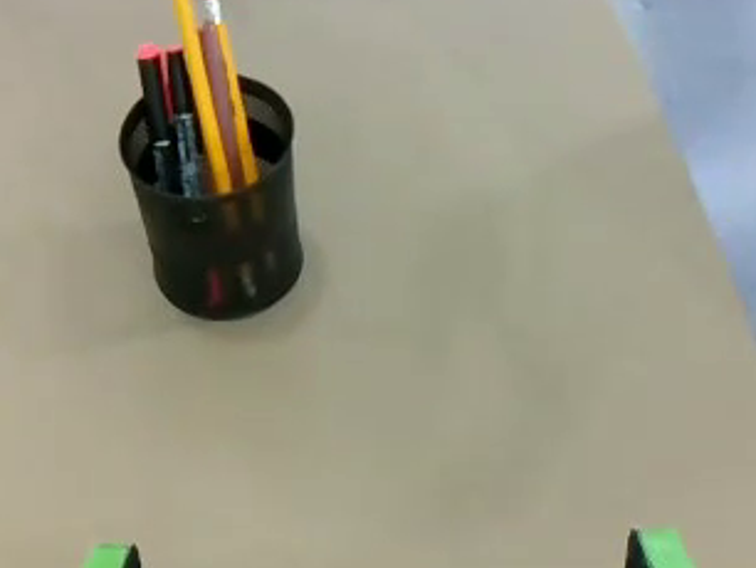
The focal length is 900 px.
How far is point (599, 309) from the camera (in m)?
0.475
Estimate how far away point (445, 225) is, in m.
0.505
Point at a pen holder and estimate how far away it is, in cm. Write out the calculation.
Pixel: (226, 250)
Edge pixels: (143, 219), (292, 185)
Size in the image = sqrt((292 - 143)^2 + (219 - 185)^2) = 153 px
Physical size ≈ 7.3 cm
Distance from the camera = focal length * physical size / size in the image = 900 * 7.3 / 153 = 42.9 cm
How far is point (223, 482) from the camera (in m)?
0.414
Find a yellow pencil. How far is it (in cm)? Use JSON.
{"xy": [203, 109], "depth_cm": 41.2}
